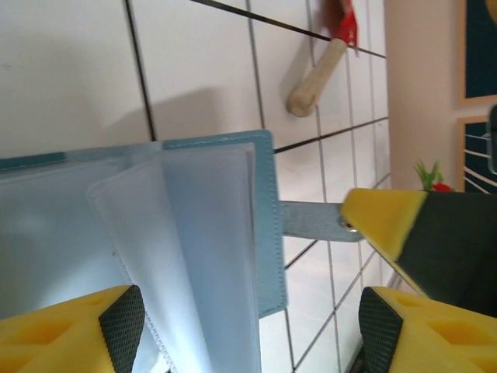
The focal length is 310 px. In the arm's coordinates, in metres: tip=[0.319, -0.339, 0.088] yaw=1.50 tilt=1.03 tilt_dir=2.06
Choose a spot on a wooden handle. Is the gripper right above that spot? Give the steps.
Wooden handle: pixel (303, 101)
Going straight down, the gripper lands at: (145, 272)
Error right in the picture ≈ 0.149 m
Error up in the picture ≈ 0.105 m
Picture right, in the arm's axes = (cos(yaw), sin(yaw)) = (cos(1.50), sin(1.50)) = (0.071, 0.997)
Picture up, in the arm's axes = (-sin(yaw), cos(yaw)) = (-0.997, 0.071)
Move = error right × picture right + error up × picture up = 0.149 × (0.071, 0.997) + 0.105 × (-0.997, 0.071) = (-0.094, 0.156) m
Goal = tip + move = (0.319, -0.339) + (-0.094, 0.156) = (0.225, -0.183) m
Distance to move = √((-0.094)² + 0.156²) = 0.182 m
Lined up (within 0.02 m)? 0.182 ≥ 0.02, so no
